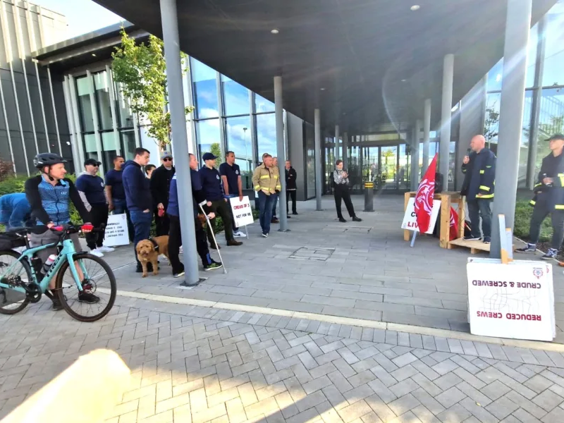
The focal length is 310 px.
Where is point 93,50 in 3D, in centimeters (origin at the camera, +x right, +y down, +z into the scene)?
(-1041, -897, 1826)

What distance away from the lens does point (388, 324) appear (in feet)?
9.81

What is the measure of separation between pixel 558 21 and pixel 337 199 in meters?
10.5

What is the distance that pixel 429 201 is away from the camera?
562 centimetres

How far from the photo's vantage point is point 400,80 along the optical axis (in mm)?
7956

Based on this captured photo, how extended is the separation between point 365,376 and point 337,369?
0.22 m

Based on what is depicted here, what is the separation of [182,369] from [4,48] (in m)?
25.3

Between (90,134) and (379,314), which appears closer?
(379,314)

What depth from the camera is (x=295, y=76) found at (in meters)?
7.59

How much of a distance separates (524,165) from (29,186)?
561 inches

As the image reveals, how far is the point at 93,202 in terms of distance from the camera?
6373mm

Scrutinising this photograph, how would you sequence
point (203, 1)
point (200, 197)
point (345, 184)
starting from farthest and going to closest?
point (345, 184), point (200, 197), point (203, 1)

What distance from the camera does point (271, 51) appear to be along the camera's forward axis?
6052 millimetres

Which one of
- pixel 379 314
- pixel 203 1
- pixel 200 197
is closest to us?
pixel 379 314

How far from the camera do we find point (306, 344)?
2771 mm

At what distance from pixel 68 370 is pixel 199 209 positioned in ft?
9.69

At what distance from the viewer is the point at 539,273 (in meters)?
2.53

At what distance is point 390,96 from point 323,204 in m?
4.97

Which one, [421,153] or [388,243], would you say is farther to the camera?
[421,153]

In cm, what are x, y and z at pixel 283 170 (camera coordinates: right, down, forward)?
(6, -97, 746)

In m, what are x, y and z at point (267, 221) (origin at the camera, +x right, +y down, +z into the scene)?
(-0.31, 0.22, 7.24)

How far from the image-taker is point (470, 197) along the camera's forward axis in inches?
210

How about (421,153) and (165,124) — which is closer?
(165,124)
